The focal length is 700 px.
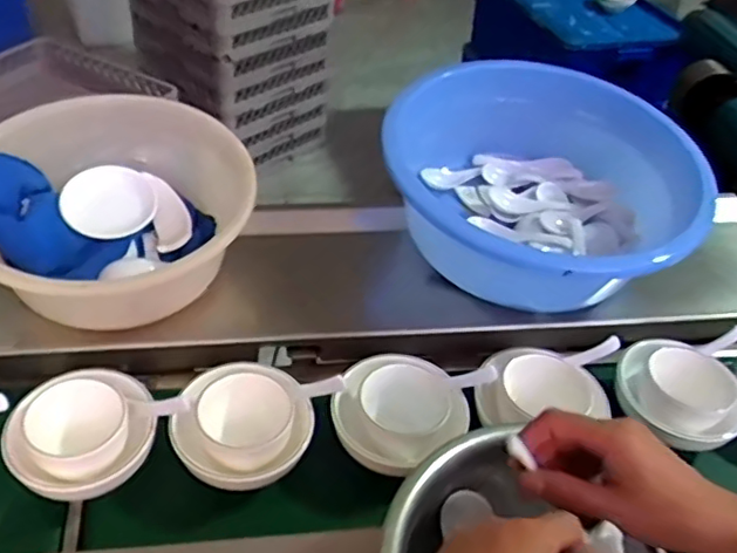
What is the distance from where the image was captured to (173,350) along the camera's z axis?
2.142 feet

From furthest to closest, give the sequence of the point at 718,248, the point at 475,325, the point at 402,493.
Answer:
the point at 718,248 > the point at 475,325 > the point at 402,493

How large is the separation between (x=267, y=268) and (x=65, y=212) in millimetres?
216

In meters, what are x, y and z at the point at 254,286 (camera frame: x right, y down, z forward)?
(-0.125, 0.011, 0.762)

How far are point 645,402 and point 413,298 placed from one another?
9.88 inches

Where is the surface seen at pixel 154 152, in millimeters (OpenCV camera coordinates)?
(-224, -129, 718)

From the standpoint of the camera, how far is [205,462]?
54.2 cm

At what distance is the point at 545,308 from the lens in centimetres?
69.2

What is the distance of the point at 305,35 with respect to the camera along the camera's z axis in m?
2.092

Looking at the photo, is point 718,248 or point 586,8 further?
point 586,8

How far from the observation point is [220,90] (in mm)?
2066

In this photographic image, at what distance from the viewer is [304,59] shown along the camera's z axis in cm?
214.5

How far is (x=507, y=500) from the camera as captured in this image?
19.43 inches

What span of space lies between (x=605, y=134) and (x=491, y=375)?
35.5 centimetres

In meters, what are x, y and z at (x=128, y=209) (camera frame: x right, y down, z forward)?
(-0.240, -0.067, 0.687)

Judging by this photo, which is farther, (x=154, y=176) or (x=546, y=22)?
(x=546, y=22)

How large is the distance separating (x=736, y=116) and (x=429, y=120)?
2.349ft

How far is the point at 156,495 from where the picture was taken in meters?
0.553

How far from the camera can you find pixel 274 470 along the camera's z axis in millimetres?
551

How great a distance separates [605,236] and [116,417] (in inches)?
20.79

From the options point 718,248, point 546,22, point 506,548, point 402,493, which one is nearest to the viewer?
point 506,548

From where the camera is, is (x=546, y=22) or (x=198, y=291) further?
(x=546, y=22)

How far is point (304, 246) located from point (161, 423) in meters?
0.280
